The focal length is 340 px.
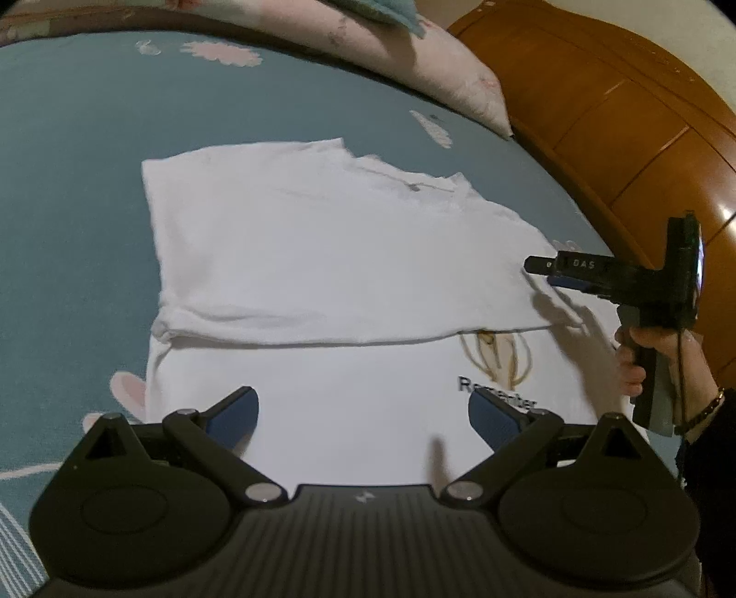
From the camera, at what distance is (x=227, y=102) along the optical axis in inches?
12.40

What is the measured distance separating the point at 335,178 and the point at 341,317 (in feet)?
0.500

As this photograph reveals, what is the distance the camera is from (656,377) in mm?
213

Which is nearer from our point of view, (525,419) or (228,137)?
(525,419)

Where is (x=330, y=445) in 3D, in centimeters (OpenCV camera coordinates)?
(-1.6, 6.5, 15.6)

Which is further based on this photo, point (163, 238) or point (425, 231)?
point (425, 231)

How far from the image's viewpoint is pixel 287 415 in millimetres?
156

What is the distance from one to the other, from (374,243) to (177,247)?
0.146 metres

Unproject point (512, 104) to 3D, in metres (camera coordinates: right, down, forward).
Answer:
(0.514, -0.713, 0.957)

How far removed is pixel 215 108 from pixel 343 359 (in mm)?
304

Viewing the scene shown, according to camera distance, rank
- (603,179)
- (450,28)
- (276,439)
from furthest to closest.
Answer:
(450,28), (603,179), (276,439)

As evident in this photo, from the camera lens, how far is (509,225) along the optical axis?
16.58 inches

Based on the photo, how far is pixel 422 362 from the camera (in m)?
0.213

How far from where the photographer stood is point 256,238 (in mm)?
213

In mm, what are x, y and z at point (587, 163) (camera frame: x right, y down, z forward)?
(636, -419, 762)

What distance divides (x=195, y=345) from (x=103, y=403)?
0.056 metres

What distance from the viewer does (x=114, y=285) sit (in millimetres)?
149

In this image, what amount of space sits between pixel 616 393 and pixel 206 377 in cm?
40.6

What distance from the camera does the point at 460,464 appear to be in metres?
0.179

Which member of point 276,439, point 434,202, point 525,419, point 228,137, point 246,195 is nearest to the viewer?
point 525,419

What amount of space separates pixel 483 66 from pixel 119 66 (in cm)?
93.7

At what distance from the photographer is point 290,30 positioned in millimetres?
500

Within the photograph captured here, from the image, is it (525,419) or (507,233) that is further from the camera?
(507,233)
